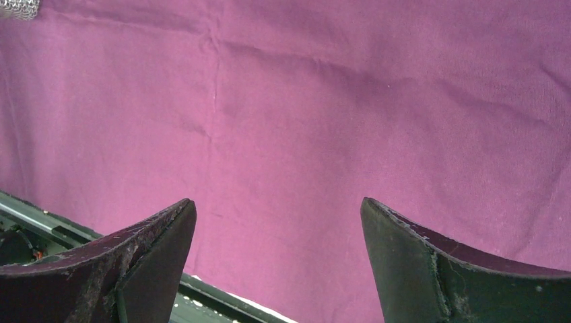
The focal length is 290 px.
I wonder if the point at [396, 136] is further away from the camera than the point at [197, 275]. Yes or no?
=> no
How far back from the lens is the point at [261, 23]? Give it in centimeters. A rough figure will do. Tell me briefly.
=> Estimated at 25 cm.
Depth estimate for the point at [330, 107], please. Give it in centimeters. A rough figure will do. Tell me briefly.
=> Depth: 26 cm.
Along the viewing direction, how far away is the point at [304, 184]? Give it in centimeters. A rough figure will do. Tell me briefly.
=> 29 cm, roughly.
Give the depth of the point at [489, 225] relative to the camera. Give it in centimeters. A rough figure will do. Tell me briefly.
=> Depth: 24 cm.
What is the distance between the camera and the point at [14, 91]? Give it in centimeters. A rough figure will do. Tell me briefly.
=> About 39 cm.
